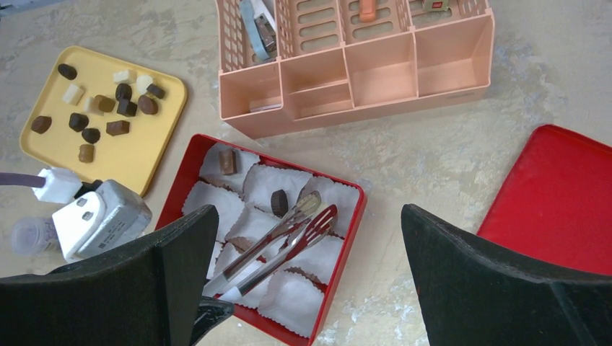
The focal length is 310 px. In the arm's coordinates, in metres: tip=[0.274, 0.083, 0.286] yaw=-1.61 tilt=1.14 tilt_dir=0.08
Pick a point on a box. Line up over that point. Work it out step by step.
Box: pixel (200, 143)
Spot straight below the gripper: (363, 235)
Offset right in the image ~ -0.220 m
Offset up in the image ~ 0.129 m
Image right, in the arm's axes = (cos(yaw), sin(yaw)) = (cos(-1.61), sin(-1.61)) = (-0.039, -0.999)
Image up, in the arm's axes = (-sin(yaw), cos(yaw)) = (0.999, -0.039)
Move = offset right * image right + offset up * image up = -0.220 * (-0.039, -0.999) + 0.129 * (0.999, -0.039) = (0.137, 0.215) m
New position = tip + move = (0.274, 0.083) + (0.137, 0.215) = (0.411, 0.298) m
Length of the move = sqrt(0.137**2 + 0.215**2) = 0.255 m
Lined up to begin with (within 0.02 m)? 0.255 >= 0.02, so no
